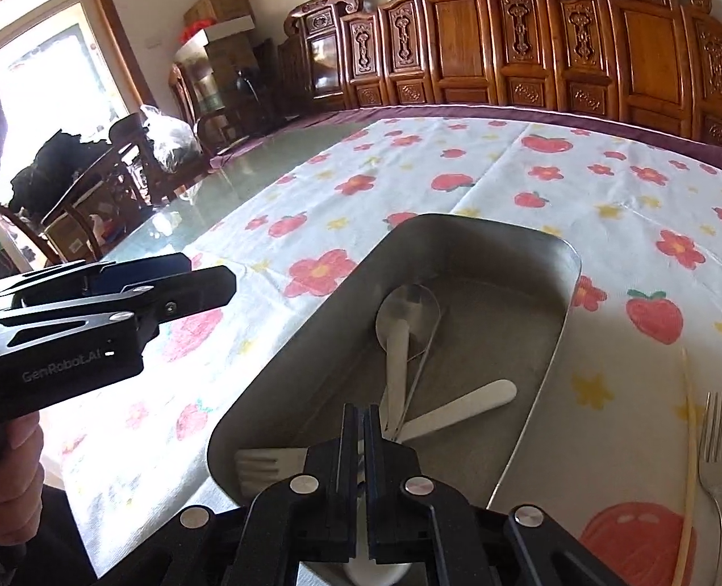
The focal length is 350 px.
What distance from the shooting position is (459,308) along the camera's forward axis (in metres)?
0.233

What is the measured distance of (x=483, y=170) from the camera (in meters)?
0.396

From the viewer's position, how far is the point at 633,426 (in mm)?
136

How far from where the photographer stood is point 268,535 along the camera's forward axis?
5.7 cm

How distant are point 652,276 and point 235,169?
2.611 feet

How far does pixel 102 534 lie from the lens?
0.156 meters

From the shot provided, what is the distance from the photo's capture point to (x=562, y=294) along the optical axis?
194mm

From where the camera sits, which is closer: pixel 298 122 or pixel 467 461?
pixel 467 461

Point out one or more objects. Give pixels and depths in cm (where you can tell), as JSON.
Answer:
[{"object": "white spoon", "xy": [375, 574]}, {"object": "metal fork", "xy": [714, 446]}, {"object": "white fork", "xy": [261, 462], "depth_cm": 15.4}, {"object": "steel tray", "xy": [549, 345], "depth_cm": 19.1}, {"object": "white handle", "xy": [474, 398], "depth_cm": 17.3}, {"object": "metal spoon", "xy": [410, 308], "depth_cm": 22.4}]

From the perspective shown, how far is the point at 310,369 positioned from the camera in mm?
191

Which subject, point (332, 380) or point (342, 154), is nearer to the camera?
point (332, 380)

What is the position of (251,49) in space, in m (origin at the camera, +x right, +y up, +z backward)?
(-0.608, 1.410, -1.575)

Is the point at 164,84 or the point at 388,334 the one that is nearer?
the point at 388,334

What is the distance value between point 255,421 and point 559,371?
0.172 meters

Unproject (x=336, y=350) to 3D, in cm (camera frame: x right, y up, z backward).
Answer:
(-1.5, -3.4, -20.7)

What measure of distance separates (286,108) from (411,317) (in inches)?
75.42

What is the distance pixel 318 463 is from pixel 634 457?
162mm

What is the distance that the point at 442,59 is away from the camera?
111.0cm
